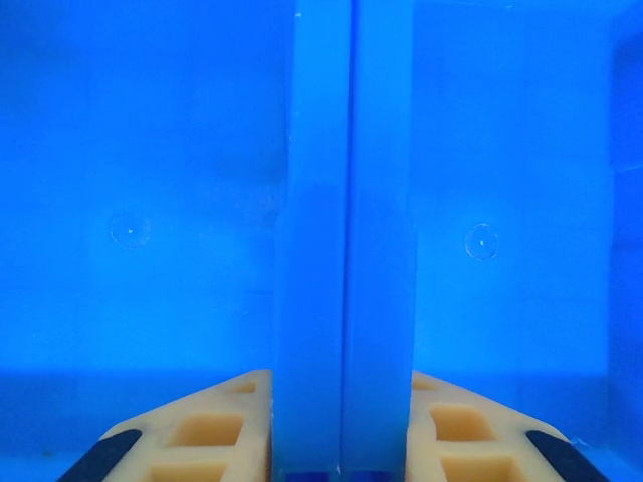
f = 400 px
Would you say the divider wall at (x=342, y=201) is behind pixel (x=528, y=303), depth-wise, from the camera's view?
No.
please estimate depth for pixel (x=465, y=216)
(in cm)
About 11.9 centimeters.
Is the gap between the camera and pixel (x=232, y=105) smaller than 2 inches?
No.
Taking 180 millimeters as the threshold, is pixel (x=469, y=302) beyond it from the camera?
No.
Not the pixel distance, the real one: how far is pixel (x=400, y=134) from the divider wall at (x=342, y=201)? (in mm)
I'd say 14 millimeters.
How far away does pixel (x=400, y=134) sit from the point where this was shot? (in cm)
6.0 centimeters.
